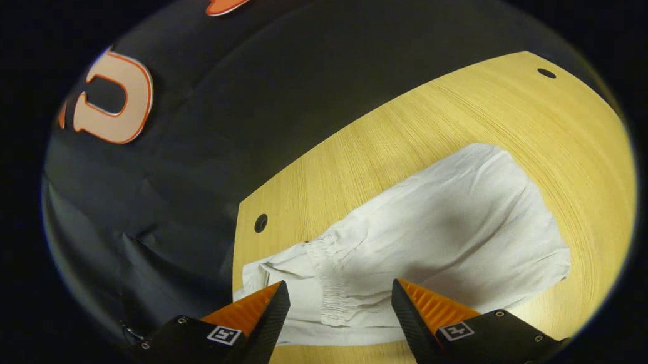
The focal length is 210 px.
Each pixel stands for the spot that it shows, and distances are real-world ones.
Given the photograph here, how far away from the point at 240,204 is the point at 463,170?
0.658 m

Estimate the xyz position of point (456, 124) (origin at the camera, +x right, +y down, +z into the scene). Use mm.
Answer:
(228, -121, 285)

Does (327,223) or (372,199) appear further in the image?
(327,223)

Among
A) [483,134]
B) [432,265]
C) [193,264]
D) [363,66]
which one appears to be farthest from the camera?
[193,264]

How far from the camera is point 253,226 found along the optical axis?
1.777 feet

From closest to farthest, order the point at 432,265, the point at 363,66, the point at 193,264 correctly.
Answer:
the point at 432,265, the point at 363,66, the point at 193,264

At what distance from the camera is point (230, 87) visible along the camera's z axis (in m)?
0.316

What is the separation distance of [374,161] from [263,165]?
0.311m

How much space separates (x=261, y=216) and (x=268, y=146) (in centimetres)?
21.9

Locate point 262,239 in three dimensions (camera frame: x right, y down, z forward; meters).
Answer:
(-0.162, 0.165, 0.483)

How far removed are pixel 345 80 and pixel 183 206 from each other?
0.612 m

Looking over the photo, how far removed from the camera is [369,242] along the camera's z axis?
248mm

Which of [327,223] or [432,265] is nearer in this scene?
[432,265]

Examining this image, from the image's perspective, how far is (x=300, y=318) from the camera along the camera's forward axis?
0.260 meters

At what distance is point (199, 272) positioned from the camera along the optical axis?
56.8cm

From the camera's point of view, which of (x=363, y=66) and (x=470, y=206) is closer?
(x=470, y=206)

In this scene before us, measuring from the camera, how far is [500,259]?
113mm

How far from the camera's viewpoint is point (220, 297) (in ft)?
1.804

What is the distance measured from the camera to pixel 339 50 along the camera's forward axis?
301 millimetres

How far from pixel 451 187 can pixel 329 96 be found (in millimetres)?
319

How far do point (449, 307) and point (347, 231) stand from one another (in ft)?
0.658

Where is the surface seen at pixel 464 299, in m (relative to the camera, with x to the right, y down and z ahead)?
(0.127, 0.118, 0.117)

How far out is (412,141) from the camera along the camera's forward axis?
1.096 ft
